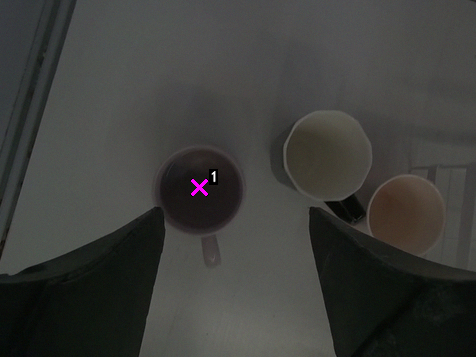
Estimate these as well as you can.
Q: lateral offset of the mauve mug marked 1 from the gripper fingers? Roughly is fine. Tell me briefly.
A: It comes to 0.05 m left.
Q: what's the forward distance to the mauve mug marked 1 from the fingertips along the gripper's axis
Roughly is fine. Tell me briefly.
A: Around 0.14 m forward.
